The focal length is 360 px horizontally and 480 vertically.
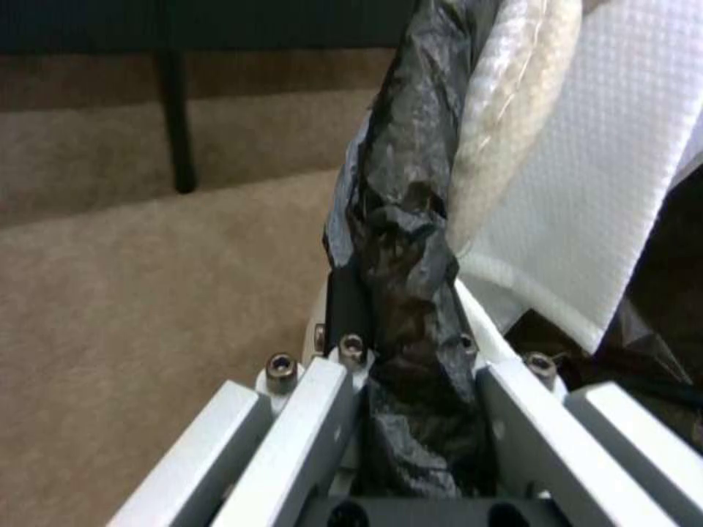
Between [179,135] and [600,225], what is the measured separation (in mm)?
474

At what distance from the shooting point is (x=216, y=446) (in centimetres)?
7.0

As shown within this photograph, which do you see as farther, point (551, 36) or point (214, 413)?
point (551, 36)

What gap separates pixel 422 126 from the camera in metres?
0.107

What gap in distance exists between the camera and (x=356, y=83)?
2.129ft

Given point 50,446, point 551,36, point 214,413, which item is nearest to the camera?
point 214,413

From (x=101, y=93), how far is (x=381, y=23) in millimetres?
389

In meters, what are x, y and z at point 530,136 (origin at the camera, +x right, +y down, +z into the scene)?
(0.064, -0.033, 0.126)

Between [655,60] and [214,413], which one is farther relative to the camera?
[655,60]

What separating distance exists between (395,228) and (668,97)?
0.366 ft

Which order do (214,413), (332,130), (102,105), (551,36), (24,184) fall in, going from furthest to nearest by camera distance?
(332,130)
(102,105)
(24,184)
(551,36)
(214,413)

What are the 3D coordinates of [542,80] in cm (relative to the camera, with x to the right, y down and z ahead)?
(6.5, -4.6, 12.1)

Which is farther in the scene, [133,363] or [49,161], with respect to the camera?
[49,161]

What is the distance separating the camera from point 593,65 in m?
0.138

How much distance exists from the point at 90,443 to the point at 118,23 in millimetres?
296

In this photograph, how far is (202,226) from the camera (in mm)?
464

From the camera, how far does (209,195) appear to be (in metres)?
0.483

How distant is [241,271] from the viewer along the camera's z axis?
46.0 cm

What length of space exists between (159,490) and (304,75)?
0.619m

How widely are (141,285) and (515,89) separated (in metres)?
0.427

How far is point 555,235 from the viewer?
0.173 meters

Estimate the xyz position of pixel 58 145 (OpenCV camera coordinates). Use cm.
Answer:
(-36.7, -11.0, 44.4)

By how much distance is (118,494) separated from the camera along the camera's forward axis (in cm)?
34.3
